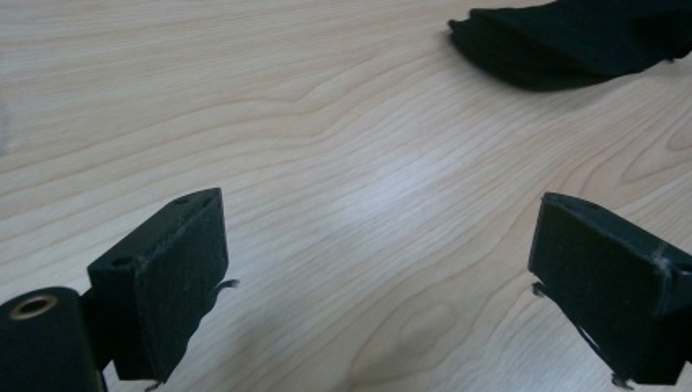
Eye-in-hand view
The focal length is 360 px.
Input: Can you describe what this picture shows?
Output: Two dark gripper fingers are open above a light wood-grain surface, with a piece of black fabric-like material near the top right.
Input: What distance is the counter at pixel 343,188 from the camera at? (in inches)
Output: Approximately 5.9 inches
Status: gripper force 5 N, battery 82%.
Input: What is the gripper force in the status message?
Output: 5 N
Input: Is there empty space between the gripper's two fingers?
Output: Yes, there is nothing held between them.
